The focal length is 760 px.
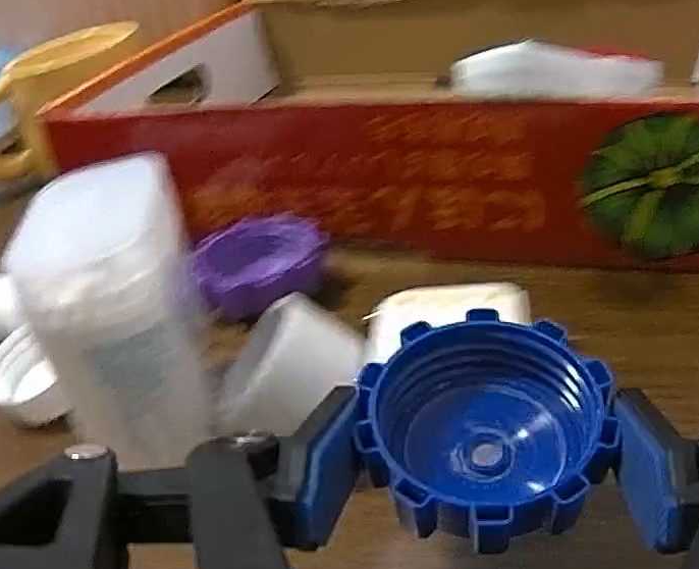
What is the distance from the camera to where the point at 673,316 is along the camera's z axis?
0.804 ft

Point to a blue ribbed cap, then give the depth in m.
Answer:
(486, 433), 0.141 m

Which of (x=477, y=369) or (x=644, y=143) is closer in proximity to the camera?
(x=477, y=369)

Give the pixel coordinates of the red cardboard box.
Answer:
(446, 183)

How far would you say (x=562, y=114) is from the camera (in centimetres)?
24.5

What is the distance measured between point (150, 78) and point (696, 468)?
38.8 centimetres

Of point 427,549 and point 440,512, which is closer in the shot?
point 440,512

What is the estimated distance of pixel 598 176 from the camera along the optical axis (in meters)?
0.254

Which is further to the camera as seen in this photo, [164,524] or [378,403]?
[378,403]

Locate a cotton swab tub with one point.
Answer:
(110, 296)

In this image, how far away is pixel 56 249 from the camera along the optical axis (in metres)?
0.187

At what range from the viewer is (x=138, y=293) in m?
0.185

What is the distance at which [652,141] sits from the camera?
0.238 m

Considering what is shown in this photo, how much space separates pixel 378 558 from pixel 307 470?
93mm

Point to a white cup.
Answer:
(287, 362)

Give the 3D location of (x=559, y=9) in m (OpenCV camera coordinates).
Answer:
(0.127, -0.170, 0.434)

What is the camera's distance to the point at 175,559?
0.197 metres

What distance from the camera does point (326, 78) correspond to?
52.1 cm

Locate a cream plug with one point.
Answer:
[451,307]

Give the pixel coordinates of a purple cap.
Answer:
(256, 264)

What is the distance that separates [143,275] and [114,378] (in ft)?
0.099

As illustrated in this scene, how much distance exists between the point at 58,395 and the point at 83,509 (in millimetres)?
183

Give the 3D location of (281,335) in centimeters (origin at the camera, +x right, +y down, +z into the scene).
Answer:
(-1.8, 1.4, 20.5)
